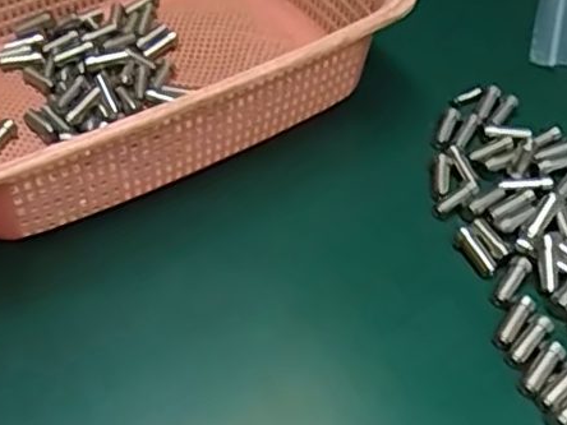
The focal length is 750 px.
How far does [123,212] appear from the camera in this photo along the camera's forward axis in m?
0.396

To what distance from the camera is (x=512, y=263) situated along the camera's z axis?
1.235 ft

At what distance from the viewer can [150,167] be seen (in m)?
0.382

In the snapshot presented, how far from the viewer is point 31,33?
0.487m

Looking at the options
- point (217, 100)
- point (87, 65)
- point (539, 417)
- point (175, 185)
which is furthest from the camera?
point (87, 65)

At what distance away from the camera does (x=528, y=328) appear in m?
0.350

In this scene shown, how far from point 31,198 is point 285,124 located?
14.8 centimetres

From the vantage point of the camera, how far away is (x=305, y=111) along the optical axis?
16.90 inches

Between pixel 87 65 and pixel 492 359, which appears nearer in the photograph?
pixel 492 359

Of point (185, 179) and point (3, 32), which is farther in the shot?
point (3, 32)

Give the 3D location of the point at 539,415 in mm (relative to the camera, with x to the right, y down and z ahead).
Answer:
(107, 86, 326)

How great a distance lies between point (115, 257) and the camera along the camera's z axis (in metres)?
0.374

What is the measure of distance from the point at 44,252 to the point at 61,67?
0.488 ft

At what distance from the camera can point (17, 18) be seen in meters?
0.492

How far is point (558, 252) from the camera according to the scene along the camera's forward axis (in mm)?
376

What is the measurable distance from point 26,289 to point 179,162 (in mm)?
102

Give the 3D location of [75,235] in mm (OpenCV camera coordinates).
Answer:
(-109, 12, 385)

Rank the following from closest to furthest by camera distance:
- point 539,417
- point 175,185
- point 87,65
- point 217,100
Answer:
point 539,417 → point 217,100 → point 175,185 → point 87,65

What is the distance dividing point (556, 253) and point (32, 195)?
0.836 ft

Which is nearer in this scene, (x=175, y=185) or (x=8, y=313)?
(x=8, y=313)

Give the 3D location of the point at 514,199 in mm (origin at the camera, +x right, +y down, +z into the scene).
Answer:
(120, -7, 409)

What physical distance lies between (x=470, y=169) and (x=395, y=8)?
9.7 centimetres

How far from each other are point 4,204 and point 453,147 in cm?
24.6
